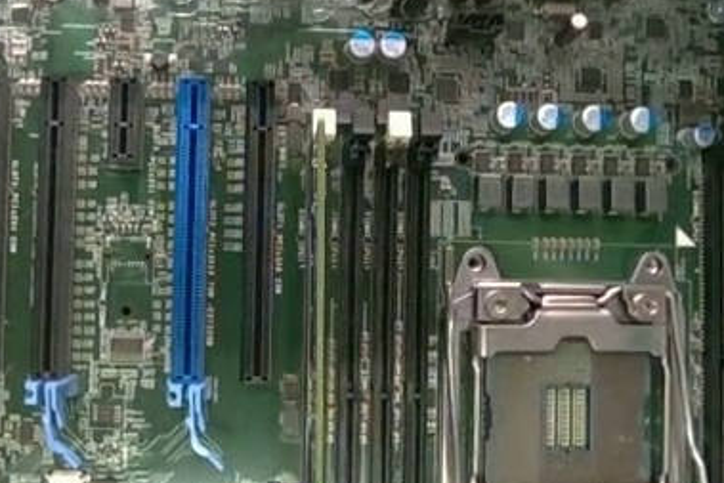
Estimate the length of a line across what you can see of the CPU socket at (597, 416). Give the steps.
Physical span: about 7.8 cm
Edge pixels: (440, 416), (692, 416)
Span in the image = 692 - 440 = 252 px
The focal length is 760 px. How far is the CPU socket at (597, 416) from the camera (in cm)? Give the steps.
Depth = focal length * physical span / span in the image = 760 * 7.8 / 252 = 23.5 cm
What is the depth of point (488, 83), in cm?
23.7
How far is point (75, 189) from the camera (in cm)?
23.1
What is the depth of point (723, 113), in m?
0.238
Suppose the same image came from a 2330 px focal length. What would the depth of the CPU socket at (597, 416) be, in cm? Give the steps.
Depth = focal length * physical span / span in the image = 2330 * 7.8 / 252 = 72.1 cm
